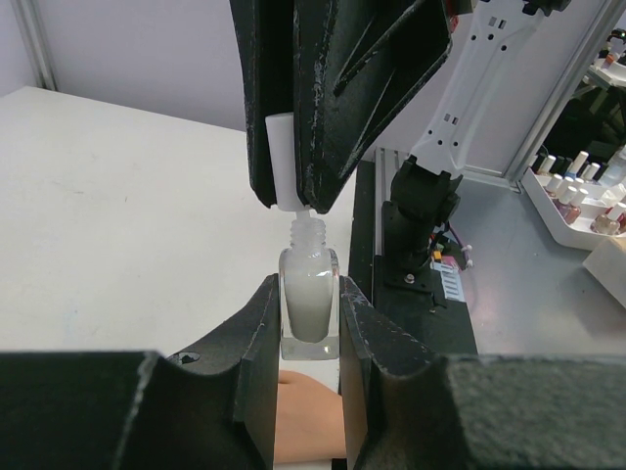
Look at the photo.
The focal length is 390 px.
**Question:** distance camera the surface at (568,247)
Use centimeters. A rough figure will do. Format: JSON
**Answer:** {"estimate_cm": 67}

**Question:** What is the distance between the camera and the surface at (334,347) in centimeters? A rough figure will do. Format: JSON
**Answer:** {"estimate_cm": 13}

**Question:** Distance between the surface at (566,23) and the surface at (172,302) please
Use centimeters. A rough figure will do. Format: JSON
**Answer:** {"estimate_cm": 75}

